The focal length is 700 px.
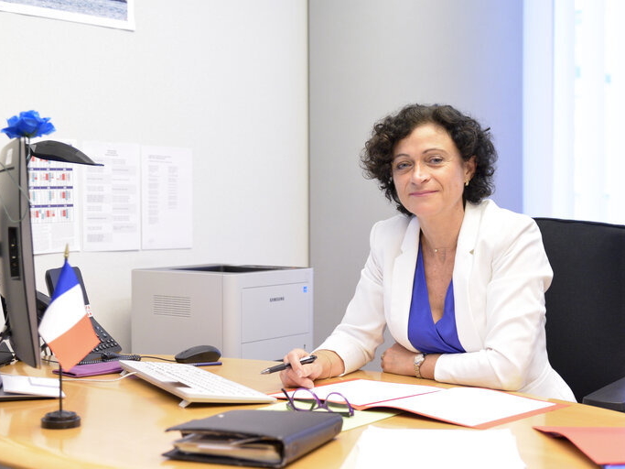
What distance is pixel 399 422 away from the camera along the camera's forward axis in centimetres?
117

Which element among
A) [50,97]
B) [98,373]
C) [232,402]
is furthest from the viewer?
[50,97]

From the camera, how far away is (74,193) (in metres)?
2.37

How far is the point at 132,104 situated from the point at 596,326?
172cm

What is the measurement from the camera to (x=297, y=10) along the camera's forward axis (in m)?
3.09

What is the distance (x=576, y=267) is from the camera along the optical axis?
1.80 meters

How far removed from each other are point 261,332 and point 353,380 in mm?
792

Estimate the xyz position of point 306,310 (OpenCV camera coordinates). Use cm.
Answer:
(-2, 27, 247)

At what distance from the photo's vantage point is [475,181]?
76.9 inches

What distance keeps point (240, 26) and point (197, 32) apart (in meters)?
0.22

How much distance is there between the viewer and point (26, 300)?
1.16m

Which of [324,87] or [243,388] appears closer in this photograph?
[243,388]

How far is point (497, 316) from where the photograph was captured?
5.41ft

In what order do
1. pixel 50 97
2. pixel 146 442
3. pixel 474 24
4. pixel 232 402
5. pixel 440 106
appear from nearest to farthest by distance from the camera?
pixel 146 442, pixel 232 402, pixel 440 106, pixel 50 97, pixel 474 24

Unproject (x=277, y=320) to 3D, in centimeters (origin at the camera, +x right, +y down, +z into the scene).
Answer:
(-12, 29, 235)

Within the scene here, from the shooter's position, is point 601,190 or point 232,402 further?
point 601,190

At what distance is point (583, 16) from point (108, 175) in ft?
6.16

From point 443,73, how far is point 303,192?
2.63ft

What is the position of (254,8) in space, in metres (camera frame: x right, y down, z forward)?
(-0.24, -0.94, 2.91)

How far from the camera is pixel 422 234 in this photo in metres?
1.97

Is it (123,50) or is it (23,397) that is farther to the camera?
(123,50)

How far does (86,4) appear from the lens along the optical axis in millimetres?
2390

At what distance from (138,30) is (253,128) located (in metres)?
0.62
